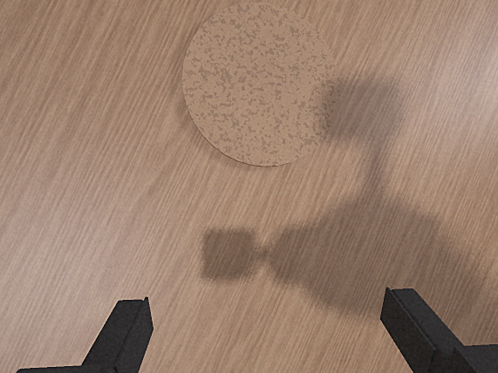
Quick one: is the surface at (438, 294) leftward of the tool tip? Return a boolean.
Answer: False
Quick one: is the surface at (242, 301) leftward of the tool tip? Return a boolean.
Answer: True
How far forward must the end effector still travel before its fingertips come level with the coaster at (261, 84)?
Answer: 9.9cm.
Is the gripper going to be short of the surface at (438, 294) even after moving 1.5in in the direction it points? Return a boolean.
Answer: True
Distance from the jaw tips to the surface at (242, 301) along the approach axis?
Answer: 5.6cm.
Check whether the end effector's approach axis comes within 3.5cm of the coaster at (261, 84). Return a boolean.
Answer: False
